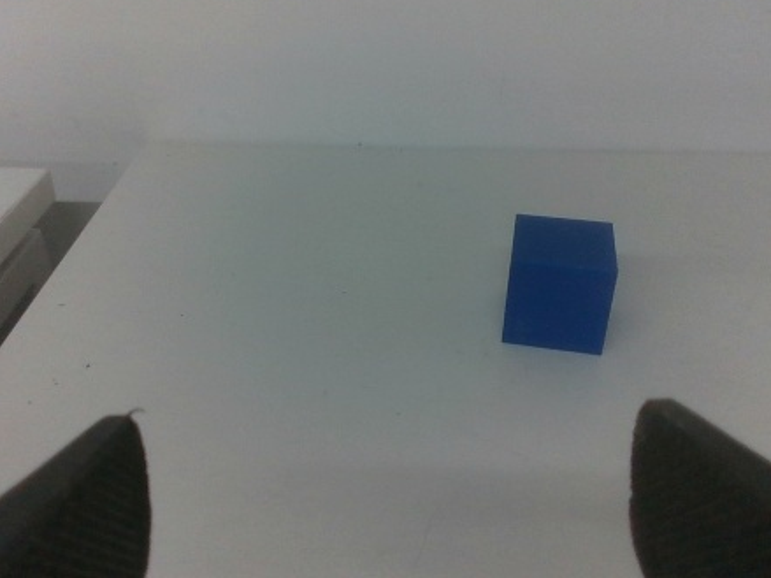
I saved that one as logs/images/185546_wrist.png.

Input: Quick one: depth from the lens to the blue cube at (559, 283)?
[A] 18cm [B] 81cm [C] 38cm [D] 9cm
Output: C
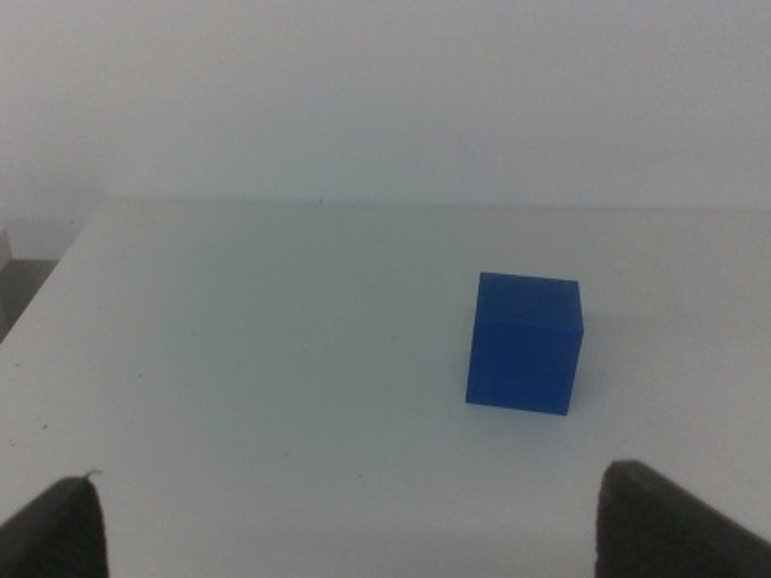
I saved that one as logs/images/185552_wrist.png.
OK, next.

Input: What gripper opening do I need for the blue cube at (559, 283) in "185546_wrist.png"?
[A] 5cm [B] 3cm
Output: A
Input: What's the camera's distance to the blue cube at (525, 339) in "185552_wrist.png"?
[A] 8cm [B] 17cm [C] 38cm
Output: C
